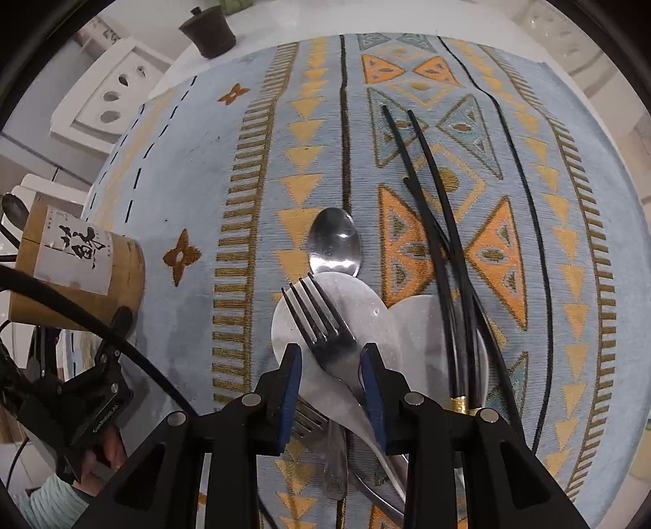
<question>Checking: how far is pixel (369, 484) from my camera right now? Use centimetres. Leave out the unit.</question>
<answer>11.9</answer>
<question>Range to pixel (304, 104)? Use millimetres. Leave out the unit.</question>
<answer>167</answer>
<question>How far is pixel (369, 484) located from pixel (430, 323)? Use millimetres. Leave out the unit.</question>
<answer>107</answer>
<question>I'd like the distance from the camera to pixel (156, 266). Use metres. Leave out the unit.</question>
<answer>0.174</answer>
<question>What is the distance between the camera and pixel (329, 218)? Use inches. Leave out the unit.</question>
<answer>5.9</answer>
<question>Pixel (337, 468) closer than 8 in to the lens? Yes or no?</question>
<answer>Yes.</answer>
